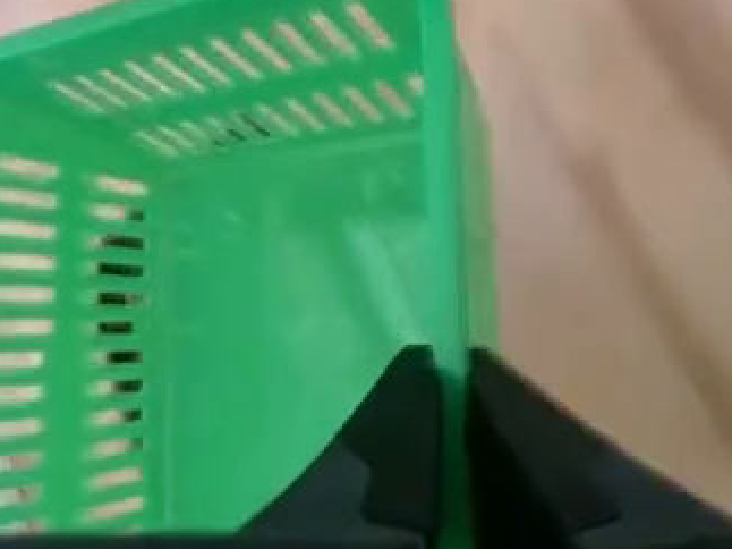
Question: At what distance from the camera does the surface at (257, 291) appear (cm)?
Answer: About 18.1 centimeters.

Question: How far off is the surface at (384, 230) from whoever took this picture (cm)?
Answer: Close to 16.8 centimeters.

Question: Is the surface at (415, 497) nearer to the camera than the surface at (429, 100), or the other way round?
Answer: The surface at (415, 497) is nearer the lens.

Question: How far back from the lens is the surface at (107, 232) (cm)?
Answer: It's 18.2 centimeters away.

Question: What's the depth of the surface at (486, 94) in this frame (cm)?
Answer: Around 29.7 centimeters.

Question: What is the depth value of the surface at (69, 425) (cm)?
Answer: The surface at (69, 425) sits about 17.0 centimeters away.

